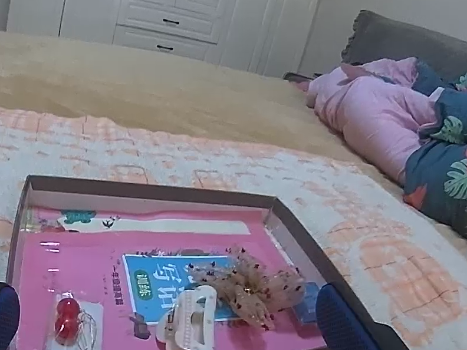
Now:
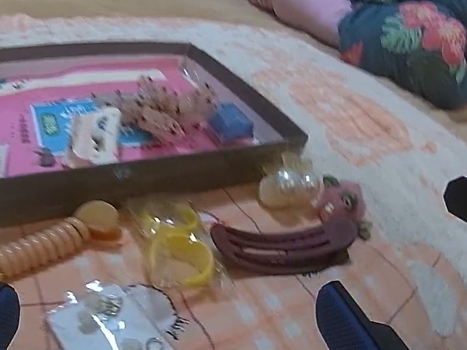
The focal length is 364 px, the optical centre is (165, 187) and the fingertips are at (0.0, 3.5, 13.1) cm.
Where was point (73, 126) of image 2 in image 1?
[174, 307]
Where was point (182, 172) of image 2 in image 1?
out of view
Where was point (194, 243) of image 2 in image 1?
out of view
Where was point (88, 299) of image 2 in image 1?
out of view
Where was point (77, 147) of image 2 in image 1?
[178, 335]
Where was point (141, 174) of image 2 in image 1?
out of view
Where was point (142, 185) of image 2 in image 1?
out of view
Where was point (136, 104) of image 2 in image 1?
[230, 282]
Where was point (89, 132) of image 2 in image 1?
[188, 316]
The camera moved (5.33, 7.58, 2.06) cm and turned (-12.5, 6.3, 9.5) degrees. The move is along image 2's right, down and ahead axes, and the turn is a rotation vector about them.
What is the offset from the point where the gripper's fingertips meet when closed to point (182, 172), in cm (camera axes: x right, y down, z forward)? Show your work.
In image 1: out of view, so can't triangulate
Depth by eye ≈ 24.2 cm
Right of the camera = (x − centre x) × depth / focal length = (182 − 165) × 24.2 / 364 = 1.1 cm
Down from the camera = (y − centre y) × depth / focal length = (172 − 187) × 24.2 / 364 = -1.0 cm
From the fingertips = (right, down, depth) − fingertips = (1.1, -1.0, 24.2) − (0.0, 3.5, 13.1) = (1.1, -4.5, 11.1) cm
Between the fingers? no
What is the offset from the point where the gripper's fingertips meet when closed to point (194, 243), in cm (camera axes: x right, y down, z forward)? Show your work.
In image 1: out of view, so can't triangulate
Depth by eye ≈ 19.5 cm
Right of the camera = (x − centre x) × depth / focal length = (194 − 165) × 19.5 / 364 = 1.6 cm
Down from the camera = (y − centre y) × depth / focal length = (243 − 187) × 19.5 / 364 = 3.0 cm
From the fingertips = (right, down, depth) − fingertips = (1.6, 3.0, 19.5) − (0.0, 3.5, 13.1) = (1.6, -0.5, 6.4) cm
Between the fingers? no
